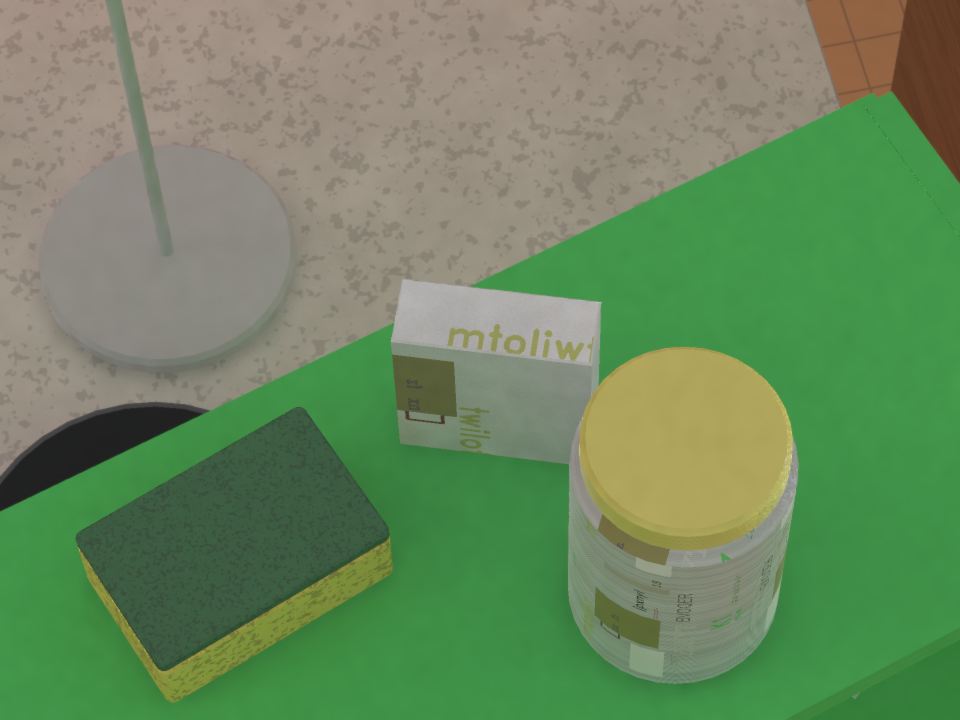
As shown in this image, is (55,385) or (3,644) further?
(55,385)

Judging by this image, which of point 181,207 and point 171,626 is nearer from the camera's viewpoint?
point 171,626

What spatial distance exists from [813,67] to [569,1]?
15.8 centimetres

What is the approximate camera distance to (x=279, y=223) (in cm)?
181.0

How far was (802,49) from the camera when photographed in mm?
1880

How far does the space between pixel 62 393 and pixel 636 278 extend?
2.061ft

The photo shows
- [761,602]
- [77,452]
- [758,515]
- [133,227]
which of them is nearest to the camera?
[758,515]

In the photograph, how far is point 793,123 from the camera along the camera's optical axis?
1.854 metres

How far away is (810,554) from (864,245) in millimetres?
141

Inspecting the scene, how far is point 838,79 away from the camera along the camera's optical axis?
9.317 ft

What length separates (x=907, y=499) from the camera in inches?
46.40

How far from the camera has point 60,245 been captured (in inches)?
71.09

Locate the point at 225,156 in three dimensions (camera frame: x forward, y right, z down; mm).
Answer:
(1834, -153, -123)

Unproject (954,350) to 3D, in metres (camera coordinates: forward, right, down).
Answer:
(1.209, 0.189, -0.004)

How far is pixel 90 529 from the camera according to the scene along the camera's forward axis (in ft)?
3.732

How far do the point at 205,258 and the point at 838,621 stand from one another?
2.390 feet

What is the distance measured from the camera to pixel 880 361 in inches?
47.55
